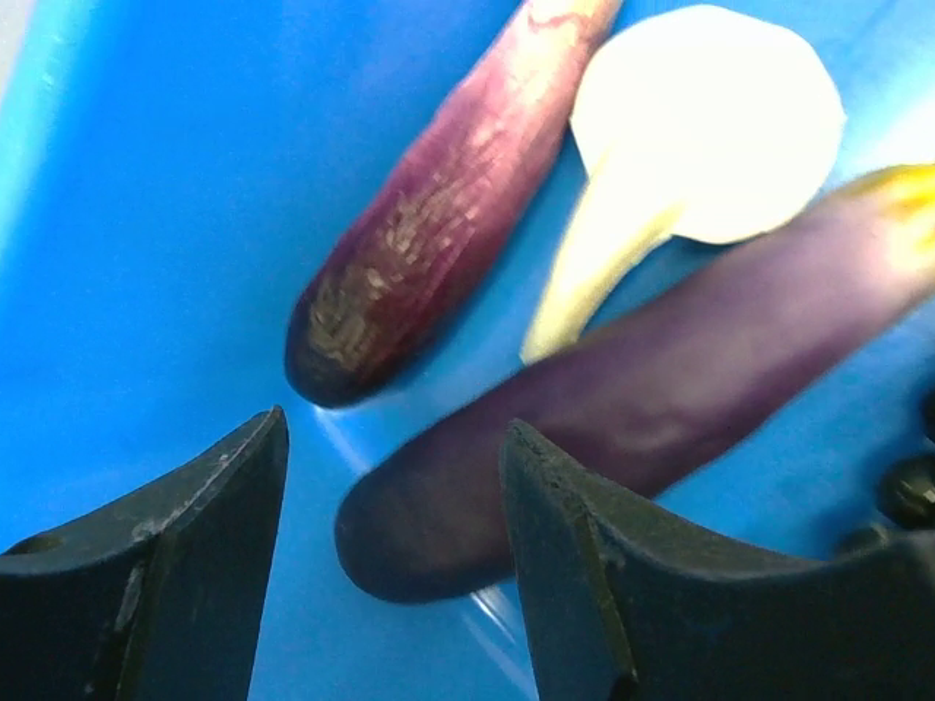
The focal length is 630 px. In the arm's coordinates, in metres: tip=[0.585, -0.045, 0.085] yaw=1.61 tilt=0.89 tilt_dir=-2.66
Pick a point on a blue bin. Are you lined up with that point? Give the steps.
Blue bin: pixel (206, 127)
Where the gripper would land if lowered vertically: (445, 413)
Error right in the image ≈ -0.037 m
Error up in the image ≈ 0.071 m
Image right, in the arm's axes = (cos(yaw), sin(yaw)) = (cos(1.61), sin(1.61)) = (-0.039, 0.999)
Image up, in the arm's axes = (-sin(yaw), cos(yaw)) = (-0.999, -0.039)
Move = error right × image right + error up × image up = -0.037 × (-0.039, 0.999) + 0.071 × (-0.999, -0.039) = (-0.069, -0.040) m
Target = tip + move = (0.585, -0.045) + (-0.069, -0.040) = (0.516, -0.085) m
Distance to move = √((-0.069)² + (-0.040)²) = 0.080 m
Lined up (within 0.02 m)? 0.080 ≥ 0.02, so no
